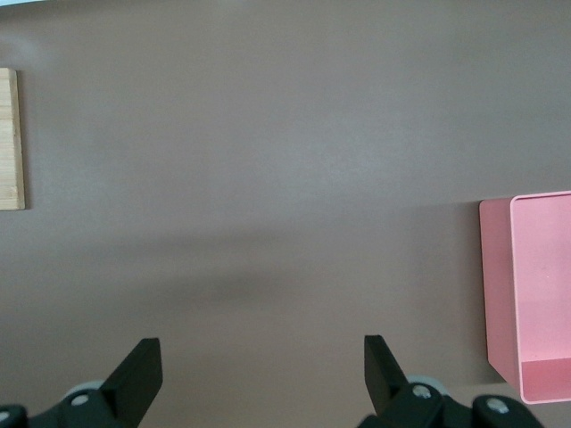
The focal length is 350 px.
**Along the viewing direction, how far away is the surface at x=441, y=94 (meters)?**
0.589 metres

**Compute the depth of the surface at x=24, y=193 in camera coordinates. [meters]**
0.599 metres

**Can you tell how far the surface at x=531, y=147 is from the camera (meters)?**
0.594 metres

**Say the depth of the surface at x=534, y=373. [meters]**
0.578 metres

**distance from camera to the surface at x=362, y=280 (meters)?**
0.610 metres

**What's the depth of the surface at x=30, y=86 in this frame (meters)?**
0.591 metres

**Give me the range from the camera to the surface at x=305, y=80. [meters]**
0.588 metres

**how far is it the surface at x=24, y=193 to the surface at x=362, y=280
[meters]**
0.614 metres

